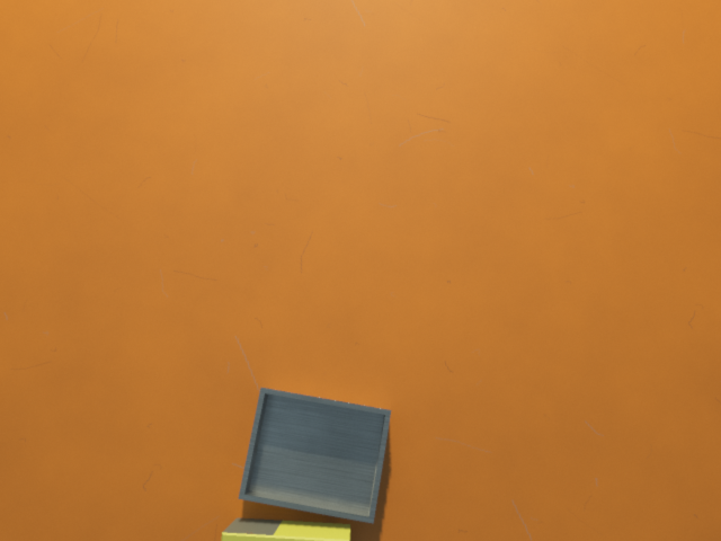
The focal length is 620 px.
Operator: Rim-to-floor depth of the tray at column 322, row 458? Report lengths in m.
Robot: 0.013 metres
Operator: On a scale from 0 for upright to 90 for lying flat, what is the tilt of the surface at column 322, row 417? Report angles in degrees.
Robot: 90 degrees
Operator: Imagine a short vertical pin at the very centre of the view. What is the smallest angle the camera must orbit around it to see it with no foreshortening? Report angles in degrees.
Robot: 78 degrees
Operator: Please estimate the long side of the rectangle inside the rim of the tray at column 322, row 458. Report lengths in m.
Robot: 0.062 metres
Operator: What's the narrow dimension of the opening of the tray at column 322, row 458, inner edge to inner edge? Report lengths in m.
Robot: 0.050 metres
